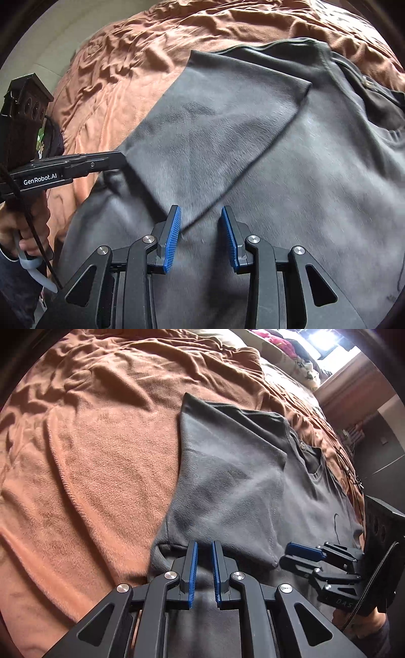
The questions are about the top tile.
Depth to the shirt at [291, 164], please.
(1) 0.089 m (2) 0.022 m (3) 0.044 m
1
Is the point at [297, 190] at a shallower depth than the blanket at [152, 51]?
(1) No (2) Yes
2
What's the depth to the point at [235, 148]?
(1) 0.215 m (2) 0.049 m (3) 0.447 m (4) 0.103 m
4
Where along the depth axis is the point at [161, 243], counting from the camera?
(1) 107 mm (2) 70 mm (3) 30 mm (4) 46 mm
2
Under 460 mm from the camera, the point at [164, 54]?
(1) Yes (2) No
1
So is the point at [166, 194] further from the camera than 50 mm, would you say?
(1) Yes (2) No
1
